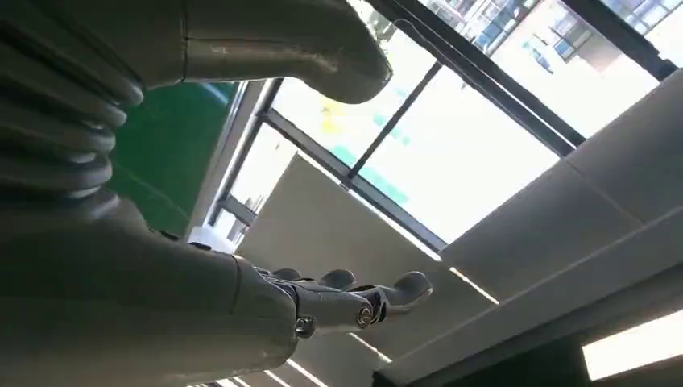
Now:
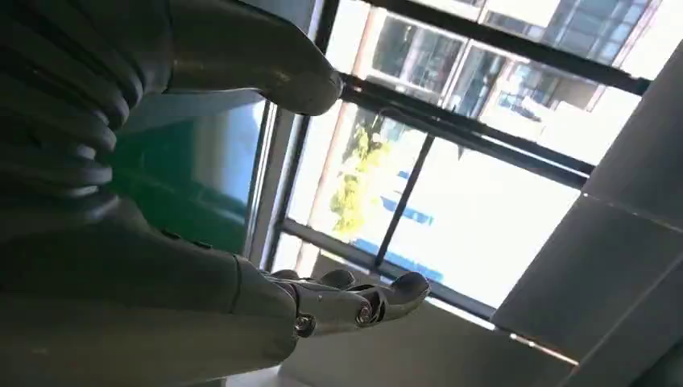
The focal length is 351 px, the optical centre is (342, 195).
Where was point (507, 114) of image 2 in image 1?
[523, 57]
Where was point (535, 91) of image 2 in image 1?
[561, 40]
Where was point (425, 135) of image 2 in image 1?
[434, 59]
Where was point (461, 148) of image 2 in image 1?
[465, 84]
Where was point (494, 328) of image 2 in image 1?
[439, 260]
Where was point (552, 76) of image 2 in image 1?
[585, 29]
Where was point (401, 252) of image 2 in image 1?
[378, 171]
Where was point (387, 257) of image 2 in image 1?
[361, 172]
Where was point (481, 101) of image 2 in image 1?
[503, 36]
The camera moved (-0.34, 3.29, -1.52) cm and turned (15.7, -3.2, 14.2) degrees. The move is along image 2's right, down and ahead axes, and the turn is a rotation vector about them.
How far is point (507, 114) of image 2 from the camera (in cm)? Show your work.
Same point in image 1: (523, 57)
Lens distortion: small
With the camera's turn undone = (523, 57) rotated by (-15.7, 3.2, -14.2) degrees = (506, 117)
Parallax in y = 117 - 114 = 3 px, too small to triangulate
Depth ~ 227.0 cm
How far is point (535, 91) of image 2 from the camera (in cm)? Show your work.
Same point in image 1: (561, 40)
Lens distortion: small
With the camera's turn undone = (561, 40) rotated by (-15.7, 3.2, -14.2) degrees = (535, 94)
Parallax in y = 94 - 91 = 3 px, too small to triangulate
Depth ~ 217.9 cm
